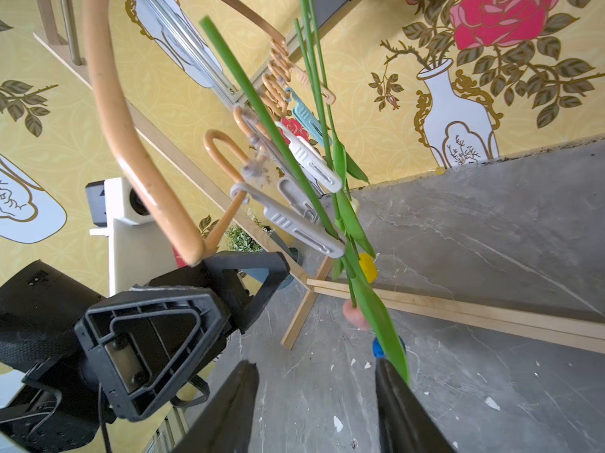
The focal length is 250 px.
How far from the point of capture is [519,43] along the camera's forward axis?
0.396 metres

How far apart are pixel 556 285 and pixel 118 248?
0.465m

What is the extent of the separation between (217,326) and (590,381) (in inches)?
14.00

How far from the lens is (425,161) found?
632 mm

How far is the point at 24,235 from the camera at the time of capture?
55.1cm

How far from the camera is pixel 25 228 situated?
55.1 cm

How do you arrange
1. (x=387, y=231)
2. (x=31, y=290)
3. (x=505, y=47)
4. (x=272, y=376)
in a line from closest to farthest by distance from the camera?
(x=31, y=290)
(x=505, y=47)
(x=272, y=376)
(x=387, y=231)

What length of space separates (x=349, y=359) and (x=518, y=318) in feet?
0.821

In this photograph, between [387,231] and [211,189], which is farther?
[387,231]

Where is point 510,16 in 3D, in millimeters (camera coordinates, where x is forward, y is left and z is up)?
(380, -316, 298)

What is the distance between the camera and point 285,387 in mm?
483

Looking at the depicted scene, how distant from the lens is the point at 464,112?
507 millimetres

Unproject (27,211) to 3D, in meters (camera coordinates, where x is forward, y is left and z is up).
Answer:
(0.553, 0.580, 0.030)

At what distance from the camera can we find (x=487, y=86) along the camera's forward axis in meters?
0.458

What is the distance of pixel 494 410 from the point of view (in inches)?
10.77

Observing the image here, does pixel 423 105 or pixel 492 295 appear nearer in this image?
pixel 492 295

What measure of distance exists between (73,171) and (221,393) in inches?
29.00

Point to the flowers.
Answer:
(271, 129)
